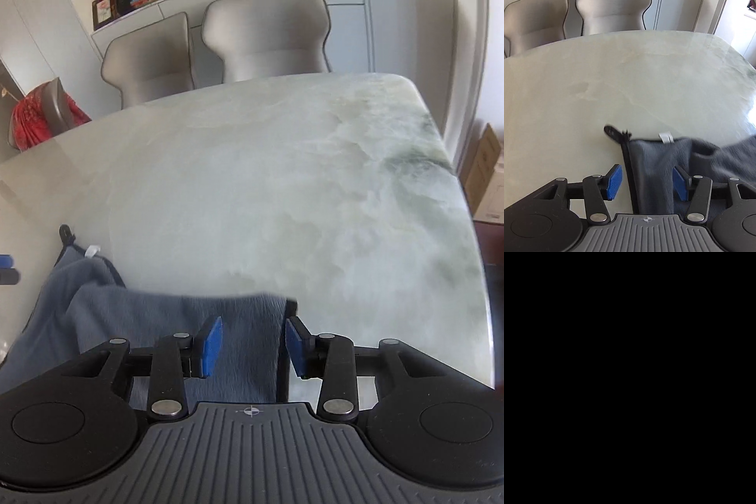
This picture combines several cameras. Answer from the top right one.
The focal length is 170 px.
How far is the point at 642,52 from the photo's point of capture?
1.319 feet

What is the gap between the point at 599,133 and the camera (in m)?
0.262

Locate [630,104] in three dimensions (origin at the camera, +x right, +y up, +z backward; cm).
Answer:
(0.1, 3.9, -29.8)

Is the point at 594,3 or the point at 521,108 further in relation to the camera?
the point at 594,3

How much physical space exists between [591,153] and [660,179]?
0.108 metres

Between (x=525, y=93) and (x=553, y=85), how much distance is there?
0.072 metres

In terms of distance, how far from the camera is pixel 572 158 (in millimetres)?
236

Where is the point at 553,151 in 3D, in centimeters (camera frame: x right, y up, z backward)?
(-12.1, -3.9, -24.0)

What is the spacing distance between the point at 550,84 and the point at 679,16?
126.9cm

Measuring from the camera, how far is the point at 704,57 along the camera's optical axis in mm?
416

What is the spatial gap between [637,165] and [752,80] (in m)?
0.432

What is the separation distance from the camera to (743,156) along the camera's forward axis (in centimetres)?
22.3

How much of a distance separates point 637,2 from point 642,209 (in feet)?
3.455

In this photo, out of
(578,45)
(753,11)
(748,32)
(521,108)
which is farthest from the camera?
(748,32)

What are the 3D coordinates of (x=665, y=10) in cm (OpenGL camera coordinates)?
(25.7, 91.4, -105.6)

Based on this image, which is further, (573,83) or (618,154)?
(573,83)

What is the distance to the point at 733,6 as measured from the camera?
0.813m

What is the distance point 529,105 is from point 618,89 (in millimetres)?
187

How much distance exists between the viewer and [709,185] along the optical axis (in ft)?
0.261

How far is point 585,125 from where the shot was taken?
0.269 metres

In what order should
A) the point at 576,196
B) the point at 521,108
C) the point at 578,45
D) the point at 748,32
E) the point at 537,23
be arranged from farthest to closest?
the point at 748,32
the point at 537,23
the point at 578,45
the point at 521,108
the point at 576,196

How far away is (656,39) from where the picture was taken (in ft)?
1.473

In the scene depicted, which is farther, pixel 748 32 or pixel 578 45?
pixel 748 32
